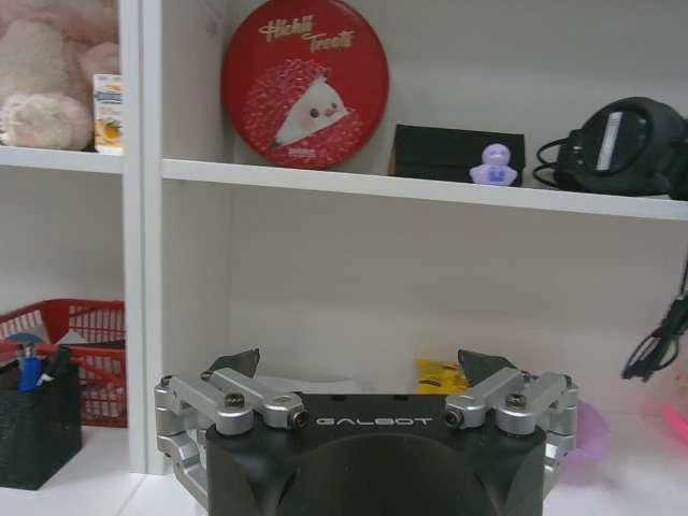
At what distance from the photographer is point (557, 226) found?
627 millimetres

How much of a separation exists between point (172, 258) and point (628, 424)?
2.302ft

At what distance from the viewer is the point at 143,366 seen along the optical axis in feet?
1.44

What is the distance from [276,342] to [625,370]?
47.1cm

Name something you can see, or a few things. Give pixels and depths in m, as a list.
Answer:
- yellow packet [443, 377]: 0.586 m

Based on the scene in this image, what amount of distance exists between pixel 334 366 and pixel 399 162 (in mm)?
345

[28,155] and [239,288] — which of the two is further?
[239,288]

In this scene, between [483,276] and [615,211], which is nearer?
[615,211]

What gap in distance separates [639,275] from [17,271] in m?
0.98

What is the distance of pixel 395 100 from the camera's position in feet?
1.97

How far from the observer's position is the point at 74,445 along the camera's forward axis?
48.0cm

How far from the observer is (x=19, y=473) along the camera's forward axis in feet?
1.40

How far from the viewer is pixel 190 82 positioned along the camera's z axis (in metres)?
0.45

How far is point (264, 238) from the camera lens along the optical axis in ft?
2.12

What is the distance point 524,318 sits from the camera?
65.8cm

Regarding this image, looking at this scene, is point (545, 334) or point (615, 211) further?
point (545, 334)

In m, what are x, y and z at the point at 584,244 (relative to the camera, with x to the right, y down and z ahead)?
(0.369, -0.024, 0.631)

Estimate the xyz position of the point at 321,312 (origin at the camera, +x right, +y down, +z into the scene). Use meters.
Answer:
(-0.028, 0.082, 0.667)
